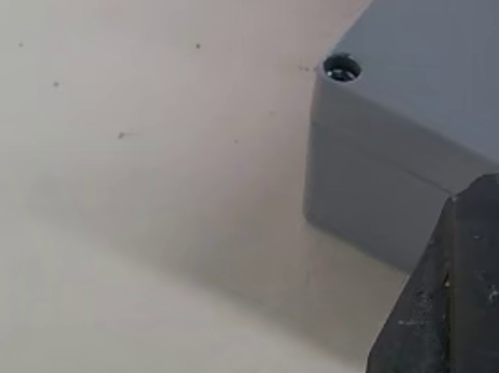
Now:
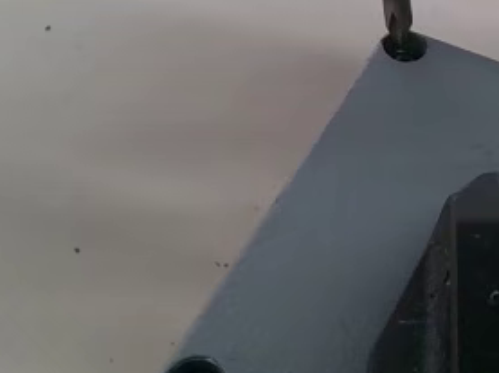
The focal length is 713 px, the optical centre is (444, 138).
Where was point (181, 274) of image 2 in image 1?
[273, 69]
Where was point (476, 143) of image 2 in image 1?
out of view
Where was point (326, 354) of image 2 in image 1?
[411, 70]
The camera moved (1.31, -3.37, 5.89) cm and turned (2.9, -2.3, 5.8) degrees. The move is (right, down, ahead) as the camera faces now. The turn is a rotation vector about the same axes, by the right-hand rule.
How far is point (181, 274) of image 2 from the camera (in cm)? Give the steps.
Match in image 1: (273, 69)
Lens distortion: small
Corrected for the turn = (273, 69) rotated by (-2.9, 2.3, -5.8) degrees = (299, 122)
Shift in y = 122 - 274 = -152 px
Pixels from centre = 122 - 138 = -16 px
Depth = (focal length * move down - pixels from centre * move ahead) / shift = (713 * (-3.37) - (-16) * 5.89) / (-152) = (-2402.81 - (-94.24)) / (-152) = -2308.57 / (-152) = 15.2 cm
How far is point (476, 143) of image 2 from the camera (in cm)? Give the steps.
Match in image 1: out of view, so can't triangulate
Depth ≈ 11.6 cm
